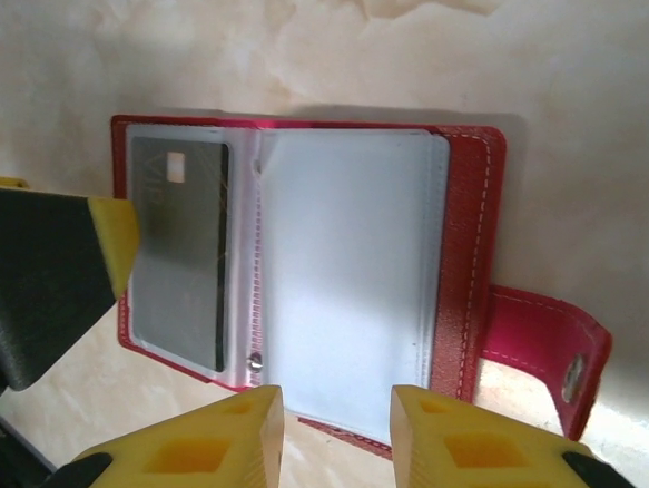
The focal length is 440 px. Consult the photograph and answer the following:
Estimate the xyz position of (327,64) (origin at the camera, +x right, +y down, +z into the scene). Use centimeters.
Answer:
(0.1, -5.6, 13.5)

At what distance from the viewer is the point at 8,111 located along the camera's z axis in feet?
0.802

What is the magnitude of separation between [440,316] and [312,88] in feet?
0.266

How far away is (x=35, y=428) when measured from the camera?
0.933ft

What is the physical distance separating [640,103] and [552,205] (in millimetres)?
29

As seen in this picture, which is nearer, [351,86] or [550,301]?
[550,301]

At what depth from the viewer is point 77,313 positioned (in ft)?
0.443

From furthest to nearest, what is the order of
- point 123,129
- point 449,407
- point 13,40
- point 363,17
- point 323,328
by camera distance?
point 13,40 > point 123,129 > point 323,328 > point 363,17 > point 449,407

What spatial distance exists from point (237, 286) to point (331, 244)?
0.046 meters

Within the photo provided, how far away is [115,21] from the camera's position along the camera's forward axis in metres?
0.186

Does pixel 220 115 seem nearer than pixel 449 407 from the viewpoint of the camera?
No

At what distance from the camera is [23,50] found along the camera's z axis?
227 mm

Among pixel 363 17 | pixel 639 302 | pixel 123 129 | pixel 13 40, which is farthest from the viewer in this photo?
pixel 13 40

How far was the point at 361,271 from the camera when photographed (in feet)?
0.459

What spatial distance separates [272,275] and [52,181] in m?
0.149

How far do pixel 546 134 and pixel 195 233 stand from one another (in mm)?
122

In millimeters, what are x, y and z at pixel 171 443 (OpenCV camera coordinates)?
(-25, 32, 71)

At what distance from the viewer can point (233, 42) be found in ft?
0.504

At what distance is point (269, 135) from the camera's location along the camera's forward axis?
0.489ft

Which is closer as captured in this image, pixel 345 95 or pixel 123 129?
pixel 345 95

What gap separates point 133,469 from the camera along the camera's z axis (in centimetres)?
6.2

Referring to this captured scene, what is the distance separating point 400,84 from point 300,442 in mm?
130

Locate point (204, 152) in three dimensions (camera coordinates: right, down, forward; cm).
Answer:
(-4.3, -3.3, 15.9)
